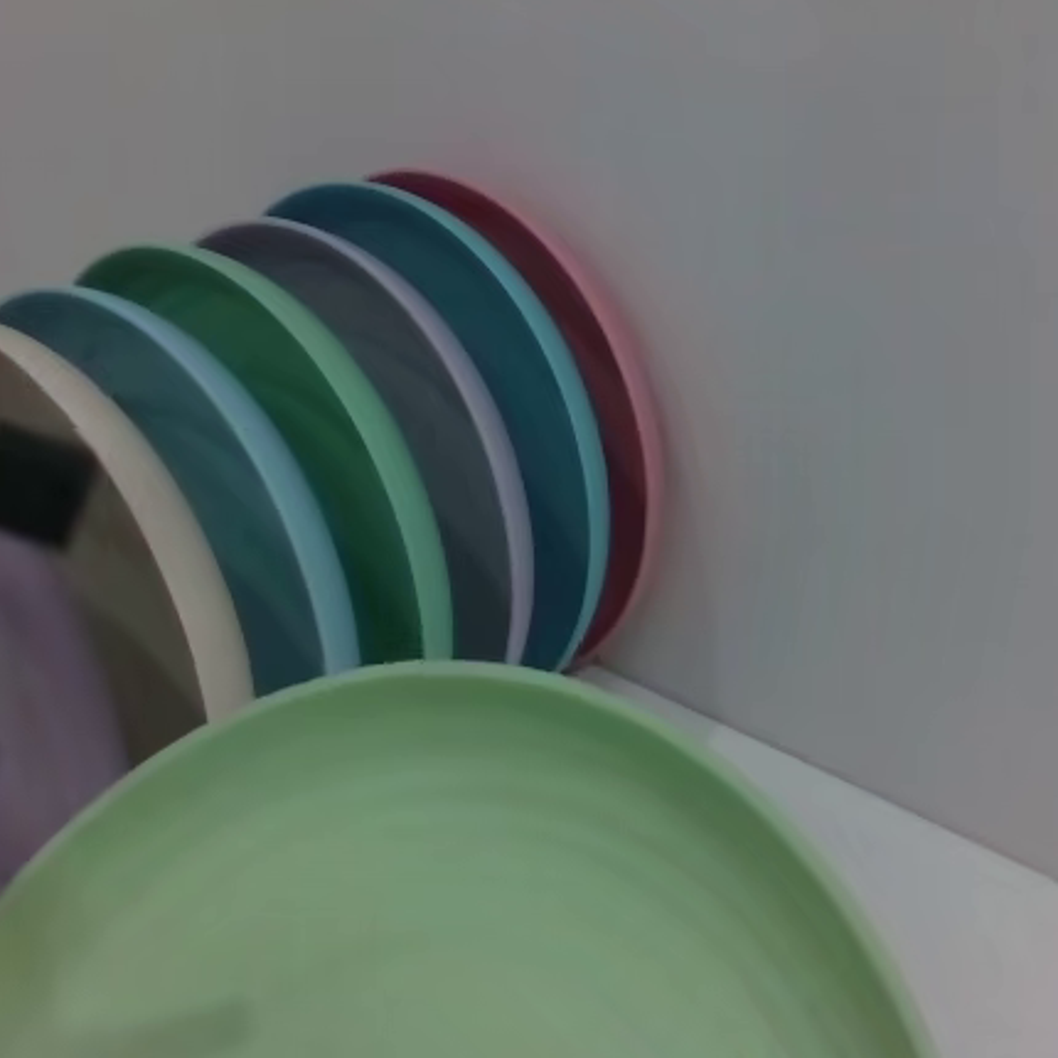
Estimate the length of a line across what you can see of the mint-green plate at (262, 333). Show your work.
Physical size ~ 13.9 cm
Edge pixels: (162, 247), (452, 636)
Apparent size = sqrt((452 - 162)**2 + (636 - 247)**2) = 485 px
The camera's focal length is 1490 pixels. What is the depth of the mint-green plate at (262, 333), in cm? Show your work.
Depth = focal length * physical size / apparent size = 1490 * 13.9 / 485 = 42.7 cm
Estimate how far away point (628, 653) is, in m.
0.563
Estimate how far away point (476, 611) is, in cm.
44.5
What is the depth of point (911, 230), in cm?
41.4
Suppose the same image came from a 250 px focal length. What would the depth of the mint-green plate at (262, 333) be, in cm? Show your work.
Depth = focal length * physical size / apparent size = 250 * 13.9 / 485 = 7.2 cm
